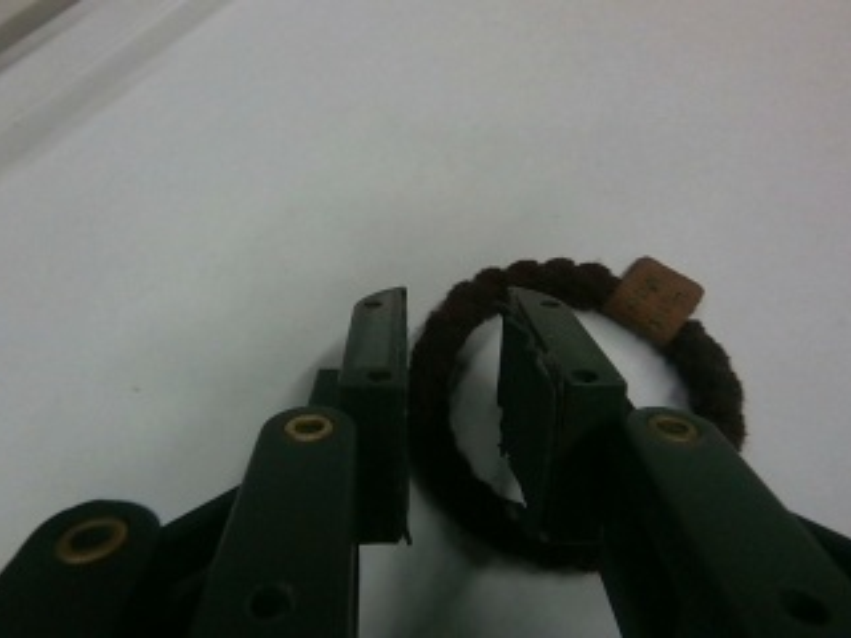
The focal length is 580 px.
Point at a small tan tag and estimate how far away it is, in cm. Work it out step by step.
Pixel: (652, 296)
Edge pixels: (621, 281), (687, 321)
Size in the image = √((687 - 621)² + (321 - 281)²) = 77 px
True size ≈ 1.4 cm
Distance from the camera = focal length · true size / size in the image = 580 · 1.4 / 77 = 10.5 cm
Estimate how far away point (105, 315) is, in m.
0.12
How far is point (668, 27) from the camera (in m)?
0.15
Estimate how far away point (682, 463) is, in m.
0.06
